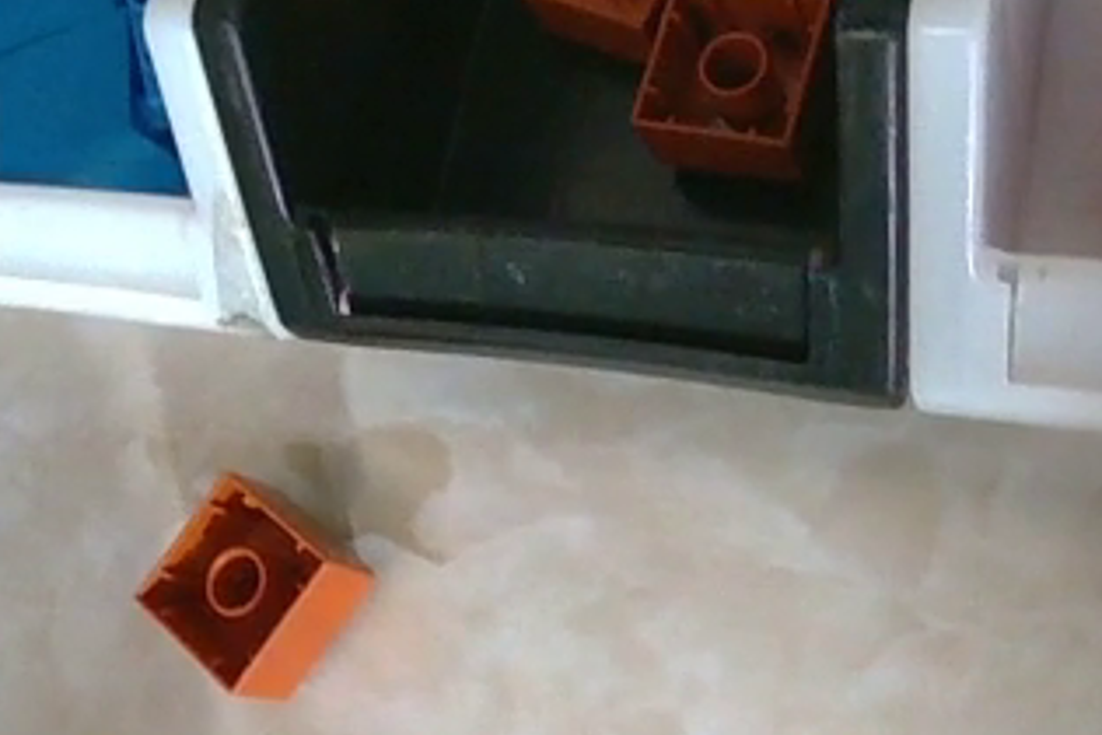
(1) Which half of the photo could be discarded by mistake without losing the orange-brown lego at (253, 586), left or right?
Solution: right
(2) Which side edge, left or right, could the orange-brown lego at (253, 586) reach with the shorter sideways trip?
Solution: left
